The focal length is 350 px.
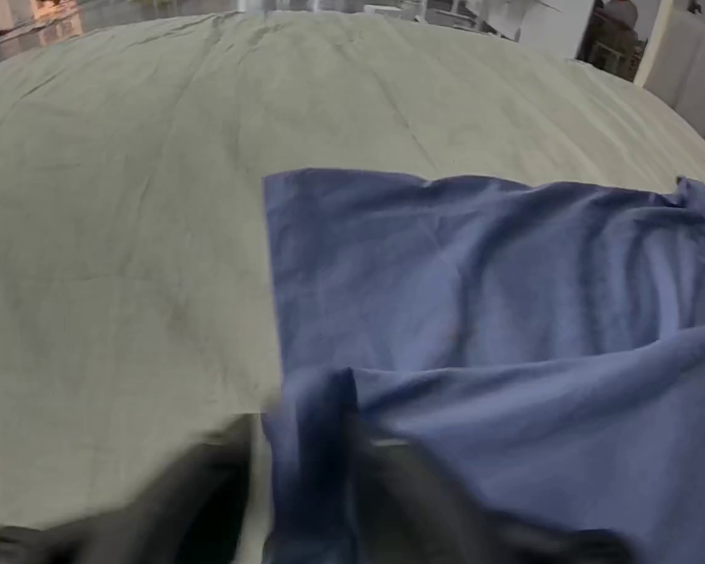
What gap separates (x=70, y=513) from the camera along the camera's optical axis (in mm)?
84

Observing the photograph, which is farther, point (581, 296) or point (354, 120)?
point (354, 120)

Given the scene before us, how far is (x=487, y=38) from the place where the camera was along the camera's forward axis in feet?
2.159

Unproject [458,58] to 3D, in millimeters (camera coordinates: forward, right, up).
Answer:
(475, 180, 348)

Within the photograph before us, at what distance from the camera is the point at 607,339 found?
16.0 cm

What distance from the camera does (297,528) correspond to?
0.093m

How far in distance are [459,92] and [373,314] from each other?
0.334 m

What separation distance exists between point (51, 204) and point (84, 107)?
0.171 metres

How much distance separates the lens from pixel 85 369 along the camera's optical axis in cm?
12.1

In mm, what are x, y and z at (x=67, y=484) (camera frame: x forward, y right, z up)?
(91, -105, -81)

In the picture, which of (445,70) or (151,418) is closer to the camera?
(151,418)

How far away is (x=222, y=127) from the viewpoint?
24.9 centimetres

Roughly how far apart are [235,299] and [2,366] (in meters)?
0.126

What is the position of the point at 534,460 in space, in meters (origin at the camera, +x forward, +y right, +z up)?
(0.119, 0.074, -0.071)

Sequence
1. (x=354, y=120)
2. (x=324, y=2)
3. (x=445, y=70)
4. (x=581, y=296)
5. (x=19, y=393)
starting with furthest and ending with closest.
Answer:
(x=324, y=2), (x=445, y=70), (x=354, y=120), (x=581, y=296), (x=19, y=393)

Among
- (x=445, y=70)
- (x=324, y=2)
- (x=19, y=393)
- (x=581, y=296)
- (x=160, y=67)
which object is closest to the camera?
(x=19, y=393)

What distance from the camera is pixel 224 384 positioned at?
0.431 feet

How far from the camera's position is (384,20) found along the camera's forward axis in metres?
0.608

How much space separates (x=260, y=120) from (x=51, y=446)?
26.5cm

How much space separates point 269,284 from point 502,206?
0.151 meters

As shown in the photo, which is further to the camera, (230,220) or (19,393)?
(230,220)

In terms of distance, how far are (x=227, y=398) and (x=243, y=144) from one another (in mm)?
185

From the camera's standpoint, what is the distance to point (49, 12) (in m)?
3.318
